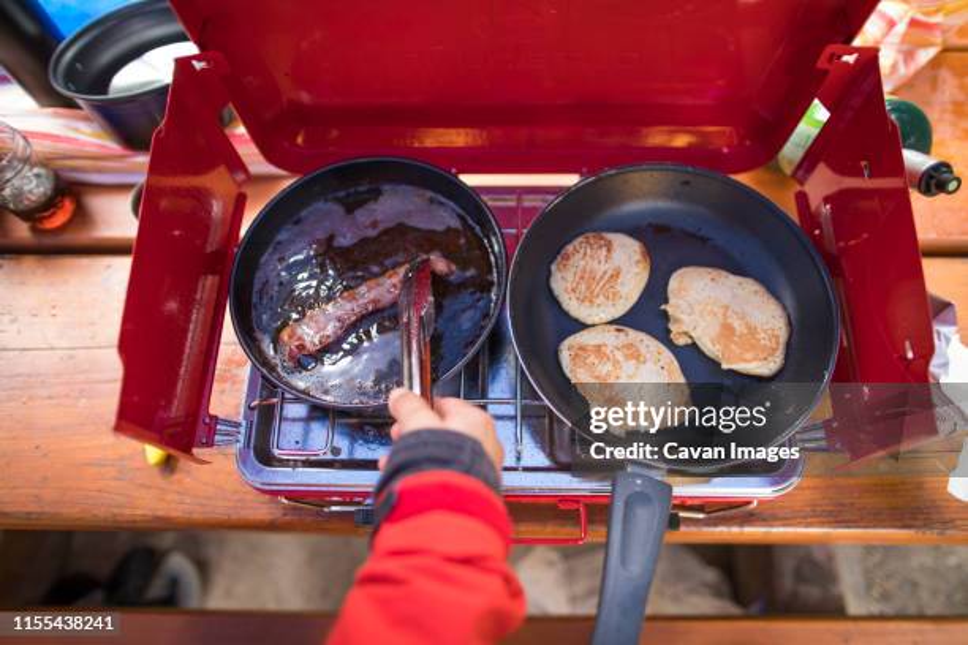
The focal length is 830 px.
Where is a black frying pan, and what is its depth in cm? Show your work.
Position in the image: (359, 250)
Edge pixels: (236, 329), (492, 218)
Apparent size = √((492 - 236)² + (329 - 218)²) = 279 px
Real size ≈ 24.6 cm
Depth = focal length · real size / apparent size = 830 · 24.6 / 279 = 73.2 cm
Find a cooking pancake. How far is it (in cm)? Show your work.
Position in the image: (728, 320)
Edge pixels: (669, 282), (785, 354)
Apparent size = √((785 - 669)² + (354 - 282)²) = 137 px
Real size ≈ 12.1 cm
Depth = focal length · real size / apparent size = 830 · 12.1 / 137 = 73.3 cm
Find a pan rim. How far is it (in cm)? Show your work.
Position in the image: (731, 184)
Edge pixels: (525, 231), (839, 345)
Apparent size = √((839 - 525)² + (345 - 231)²) = 334 px
Real size ≈ 29.2 cm
Depth = focal length · real size / apparent size = 830 · 29.2 / 334 = 72.6 cm
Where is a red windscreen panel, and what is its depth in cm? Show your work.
Position in the image: (182, 267)
Edge pixels: (160, 445), (204, 56)
Apparent size = √((204 - 160)² + (445 - 56)²) = 391 px
Real size ≈ 30.7 cm
Depth = focal length · real size / apparent size = 830 · 30.7 / 391 = 65.2 cm
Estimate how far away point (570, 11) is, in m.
0.653
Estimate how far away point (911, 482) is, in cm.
74.1
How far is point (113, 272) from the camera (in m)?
0.824
